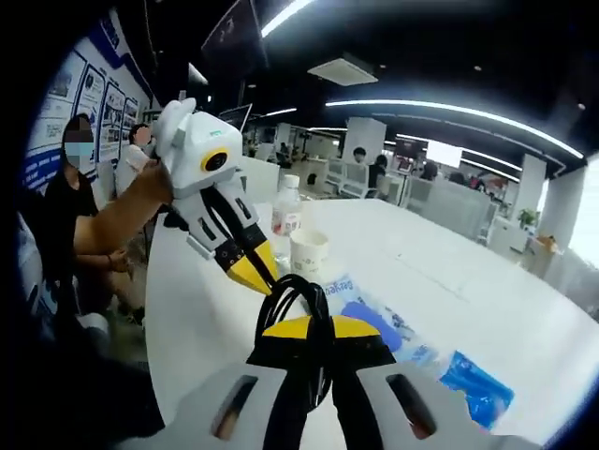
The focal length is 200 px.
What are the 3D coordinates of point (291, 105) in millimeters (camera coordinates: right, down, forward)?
(-703, -3322, 4576)

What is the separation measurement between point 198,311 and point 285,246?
0.692 ft

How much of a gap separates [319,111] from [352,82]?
1632 mm

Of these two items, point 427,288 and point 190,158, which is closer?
point 190,158

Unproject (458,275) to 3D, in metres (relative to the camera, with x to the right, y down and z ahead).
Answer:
(0.404, 0.133, 0.456)

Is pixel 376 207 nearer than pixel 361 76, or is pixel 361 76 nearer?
pixel 376 207

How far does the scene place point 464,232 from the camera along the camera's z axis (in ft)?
3.339

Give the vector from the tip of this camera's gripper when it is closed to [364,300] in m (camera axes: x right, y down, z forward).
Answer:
(0.069, 0.068, 0.192)

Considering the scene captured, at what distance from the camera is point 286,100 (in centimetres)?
449.7

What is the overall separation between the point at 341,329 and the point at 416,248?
1.910 feet

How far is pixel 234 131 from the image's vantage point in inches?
5.53

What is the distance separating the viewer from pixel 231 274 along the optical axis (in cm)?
16.9

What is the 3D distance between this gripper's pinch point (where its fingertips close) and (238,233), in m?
0.123

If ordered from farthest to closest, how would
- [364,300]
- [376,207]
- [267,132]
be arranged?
[267,132], [376,207], [364,300]

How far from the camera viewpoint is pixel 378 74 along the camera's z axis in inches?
109.54

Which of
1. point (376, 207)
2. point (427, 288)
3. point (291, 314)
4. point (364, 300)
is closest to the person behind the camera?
point (291, 314)

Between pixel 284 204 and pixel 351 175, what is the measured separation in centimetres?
306.1

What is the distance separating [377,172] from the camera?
3.043 metres

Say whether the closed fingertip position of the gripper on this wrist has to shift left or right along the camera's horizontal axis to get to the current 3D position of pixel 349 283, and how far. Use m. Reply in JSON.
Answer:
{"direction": "right", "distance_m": 0.047}

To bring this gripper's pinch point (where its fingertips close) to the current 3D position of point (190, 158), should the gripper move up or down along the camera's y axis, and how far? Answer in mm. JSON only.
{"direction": "up", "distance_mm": 109}

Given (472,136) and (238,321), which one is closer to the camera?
(238,321)

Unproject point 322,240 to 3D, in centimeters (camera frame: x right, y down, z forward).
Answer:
(0.9, 2.1, 36.5)

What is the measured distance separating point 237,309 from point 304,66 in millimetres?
4191

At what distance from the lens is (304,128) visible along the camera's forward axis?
4906 millimetres

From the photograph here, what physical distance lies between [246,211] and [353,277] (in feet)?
0.920

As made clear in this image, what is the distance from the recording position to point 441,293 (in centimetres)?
37.2

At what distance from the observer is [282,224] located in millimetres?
373
